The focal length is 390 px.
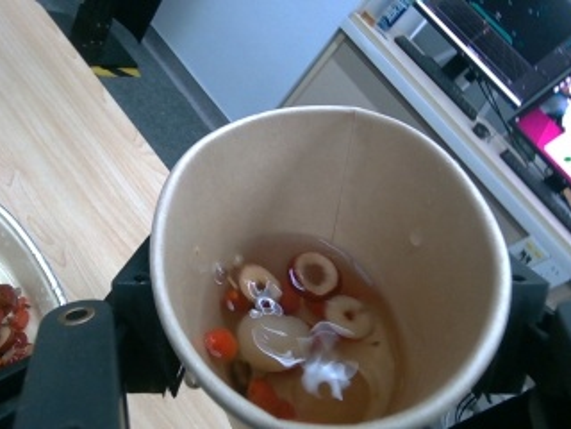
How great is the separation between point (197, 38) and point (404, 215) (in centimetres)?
179.4

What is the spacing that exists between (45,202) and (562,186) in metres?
1.706

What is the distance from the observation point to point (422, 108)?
127.0cm

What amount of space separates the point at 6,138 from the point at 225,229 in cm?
41.3

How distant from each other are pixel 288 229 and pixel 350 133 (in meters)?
0.040

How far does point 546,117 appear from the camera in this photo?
143.8 centimetres

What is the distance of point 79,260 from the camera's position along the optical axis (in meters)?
0.370

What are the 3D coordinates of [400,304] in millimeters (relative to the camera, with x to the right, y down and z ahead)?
(32, 25, 107)

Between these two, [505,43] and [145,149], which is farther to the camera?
[505,43]

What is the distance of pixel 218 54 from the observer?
64.42 inches

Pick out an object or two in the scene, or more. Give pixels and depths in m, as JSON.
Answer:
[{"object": "cup", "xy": [329, 269], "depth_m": 0.124}]

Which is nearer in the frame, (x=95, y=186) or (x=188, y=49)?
(x=95, y=186)

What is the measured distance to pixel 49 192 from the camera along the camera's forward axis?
1.288 feet

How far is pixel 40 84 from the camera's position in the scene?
470 millimetres

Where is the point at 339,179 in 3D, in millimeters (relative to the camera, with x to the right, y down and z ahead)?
(16, -10, 113)

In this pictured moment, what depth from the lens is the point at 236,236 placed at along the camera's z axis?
11.1 cm

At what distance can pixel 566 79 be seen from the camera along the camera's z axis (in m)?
1.377

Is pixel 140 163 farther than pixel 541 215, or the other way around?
pixel 541 215
